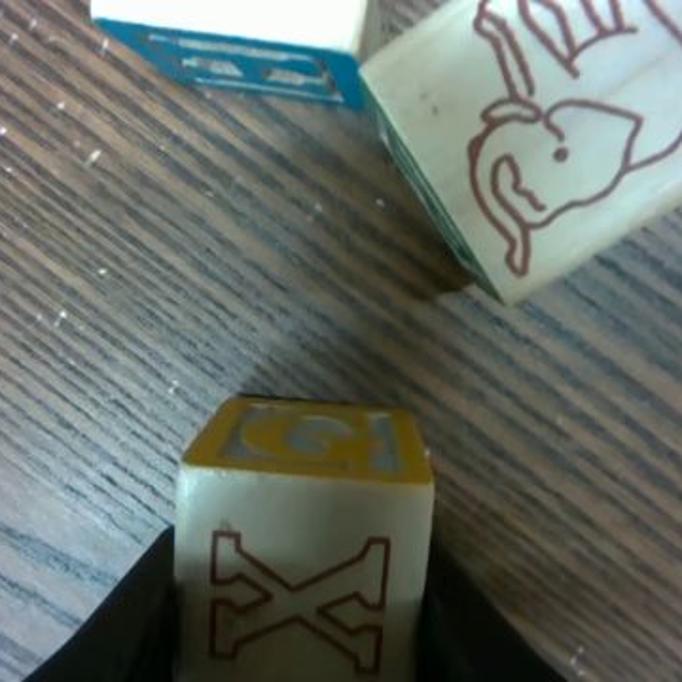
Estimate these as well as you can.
[INFO] the elephant cube at (573, 110) horizontal side vs hand: right
[INFO] hand lateral shift for the yellow-faced cube at (304, 514) (meters; positive means right): -0.001
[INFO] the yellow-faced cube at (304, 514) vertical misalignment, end effector frame (meters; use signs: + is down): -0.022
[INFO] sensor-to-elephant cube at (573, 110) distance (meters): 0.060
